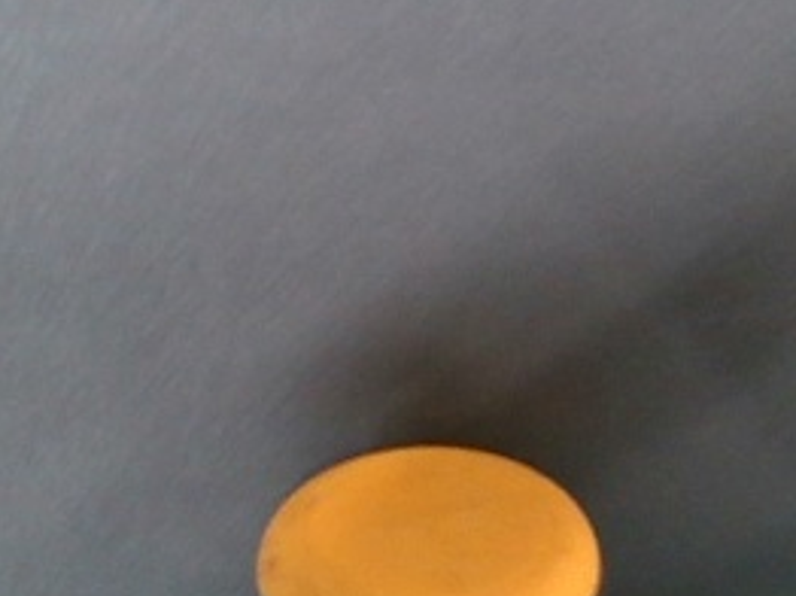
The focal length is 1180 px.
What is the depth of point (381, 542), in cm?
13.5
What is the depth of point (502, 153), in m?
0.136
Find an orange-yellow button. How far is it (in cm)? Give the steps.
Position in the image: (423, 567)
Opposite edges: (259, 567), (600, 567)
Size in the image = 600 - 259 = 341 px
True size: about 3.9 cm
Depth = focal length * true size / size in the image = 1180 * 3.9 / 341 = 13.5 cm
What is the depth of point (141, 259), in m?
0.141
